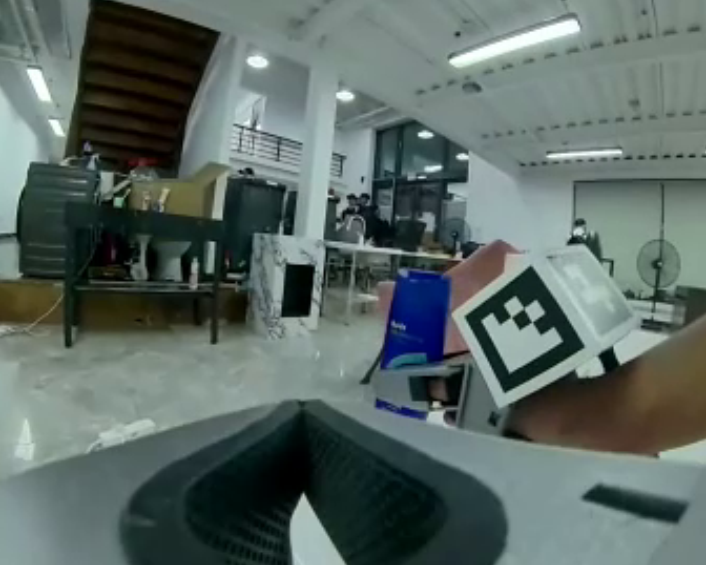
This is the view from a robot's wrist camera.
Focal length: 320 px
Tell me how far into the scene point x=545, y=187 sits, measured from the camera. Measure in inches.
232 inches.

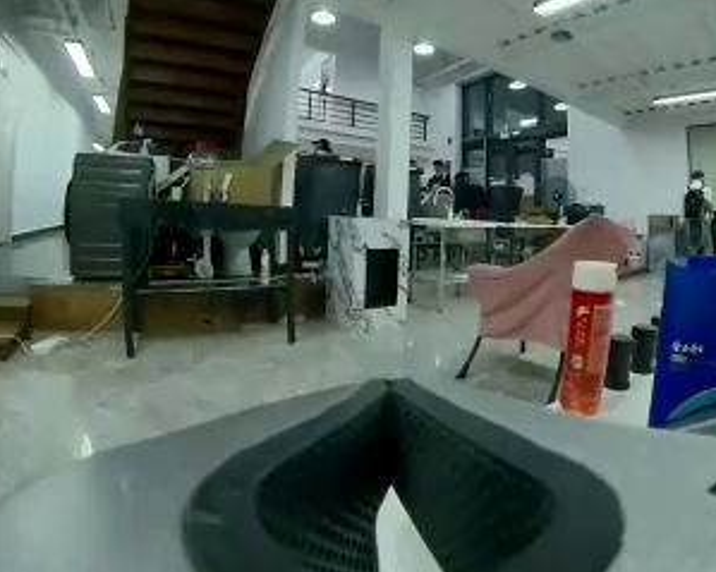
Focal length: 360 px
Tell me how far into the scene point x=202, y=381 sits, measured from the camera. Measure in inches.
68 inches.

